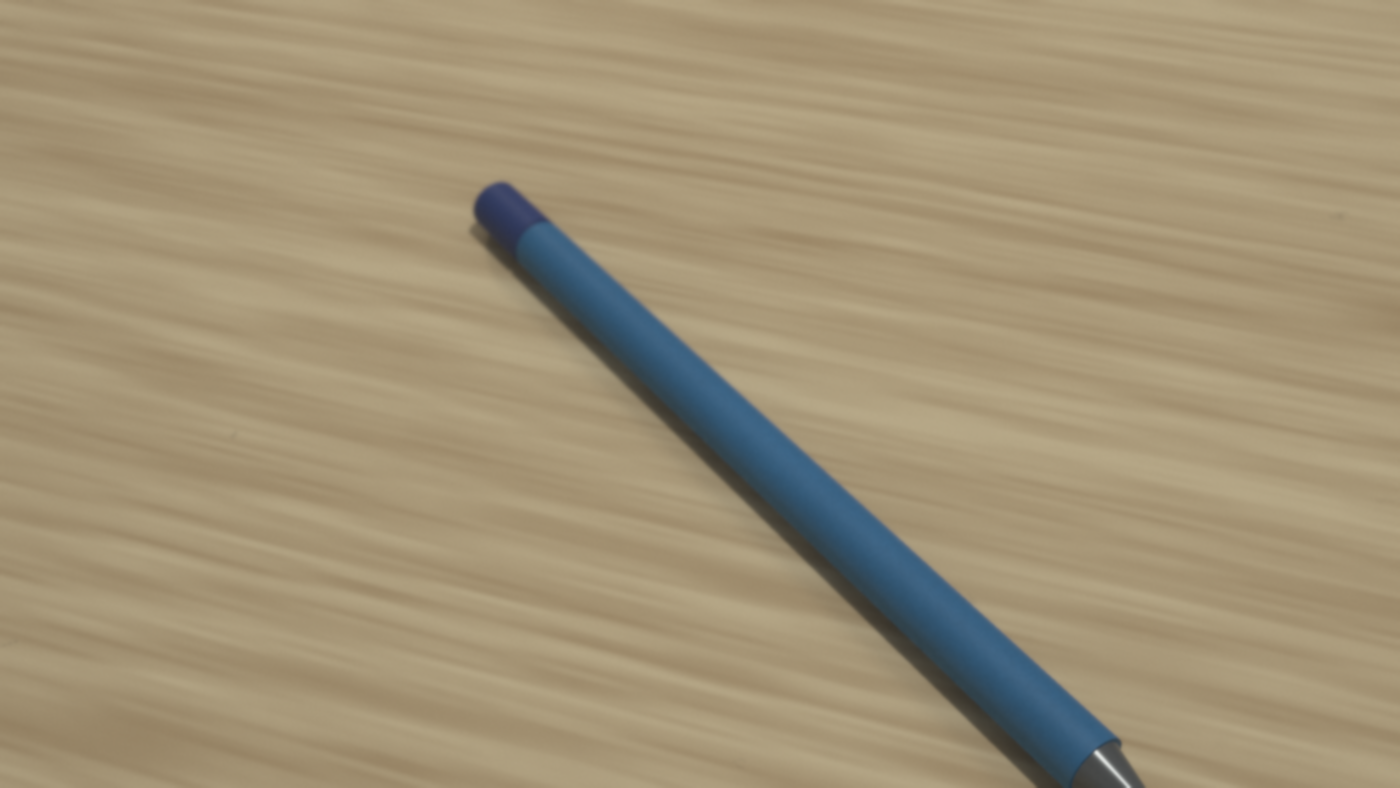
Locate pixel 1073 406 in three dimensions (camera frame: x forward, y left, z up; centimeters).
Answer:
(21.6, -5.0, -0.2)

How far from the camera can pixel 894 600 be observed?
0.185 m

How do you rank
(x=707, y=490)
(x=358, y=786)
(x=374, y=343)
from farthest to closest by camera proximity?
1. (x=374, y=343)
2. (x=707, y=490)
3. (x=358, y=786)

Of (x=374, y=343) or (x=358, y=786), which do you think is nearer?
(x=358, y=786)

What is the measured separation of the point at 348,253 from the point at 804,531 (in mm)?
91

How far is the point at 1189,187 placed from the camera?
25.2 centimetres

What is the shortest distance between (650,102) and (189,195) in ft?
0.252

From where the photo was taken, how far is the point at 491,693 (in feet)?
0.605

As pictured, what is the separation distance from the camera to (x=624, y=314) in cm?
22.1

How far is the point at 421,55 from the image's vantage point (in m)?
0.287

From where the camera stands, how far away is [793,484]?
0.197 meters

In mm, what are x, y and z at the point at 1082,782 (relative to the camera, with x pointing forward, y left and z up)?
(168, -40, -40)

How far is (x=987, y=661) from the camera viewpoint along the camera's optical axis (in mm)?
177

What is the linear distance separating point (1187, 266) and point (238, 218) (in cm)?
14.5

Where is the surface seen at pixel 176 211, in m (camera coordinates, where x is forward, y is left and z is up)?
(0.255, 0.083, 0.029)

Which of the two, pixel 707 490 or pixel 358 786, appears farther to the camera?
pixel 707 490

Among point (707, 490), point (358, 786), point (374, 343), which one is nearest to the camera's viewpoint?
point (358, 786)

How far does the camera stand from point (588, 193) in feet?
0.837

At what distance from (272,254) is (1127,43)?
0.151m

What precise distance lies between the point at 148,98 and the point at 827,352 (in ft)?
0.436

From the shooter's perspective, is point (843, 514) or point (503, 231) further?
point (503, 231)

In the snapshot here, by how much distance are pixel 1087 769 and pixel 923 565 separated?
0.031 m

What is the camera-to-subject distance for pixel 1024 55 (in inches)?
11.09
